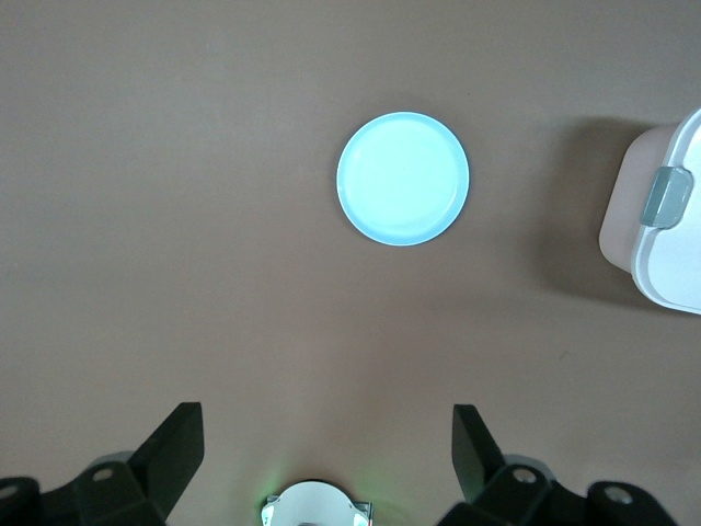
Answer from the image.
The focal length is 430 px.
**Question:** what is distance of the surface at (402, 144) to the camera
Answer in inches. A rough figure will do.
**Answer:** 23 in

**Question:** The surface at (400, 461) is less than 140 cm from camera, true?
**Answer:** Yes

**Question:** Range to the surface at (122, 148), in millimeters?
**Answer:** 621 mm

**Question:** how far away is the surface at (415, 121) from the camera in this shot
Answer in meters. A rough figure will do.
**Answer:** 0.58 m

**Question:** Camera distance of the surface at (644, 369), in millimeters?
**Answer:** 664 mm

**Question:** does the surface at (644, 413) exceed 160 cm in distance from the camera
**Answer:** No

